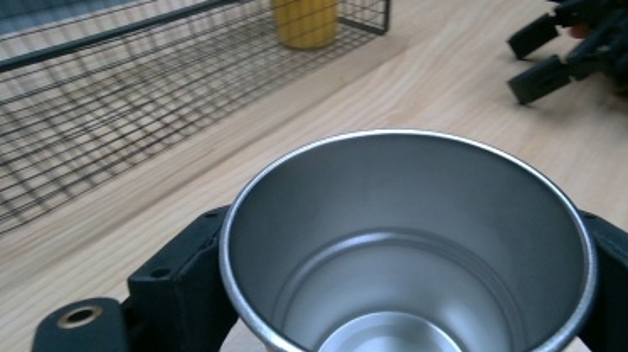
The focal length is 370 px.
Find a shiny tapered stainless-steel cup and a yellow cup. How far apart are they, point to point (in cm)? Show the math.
Shiny tapered stainless-steel cup: pixel (408, 256), depth ≈ 12.6 cm
Yellow cup: pixel (305, 17), depth ≈ 33.4 cm
Difference across the image ≈ 19.9 cm
Depth difference = 33.4 - 12.6 = 20.8 cm
Total distance = √(difference across the image² + depth difference²) = √(19.9² + 20.8²) = 28.8 cm
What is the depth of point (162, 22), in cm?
20.3
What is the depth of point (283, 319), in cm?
10.1
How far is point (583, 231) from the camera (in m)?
0.074
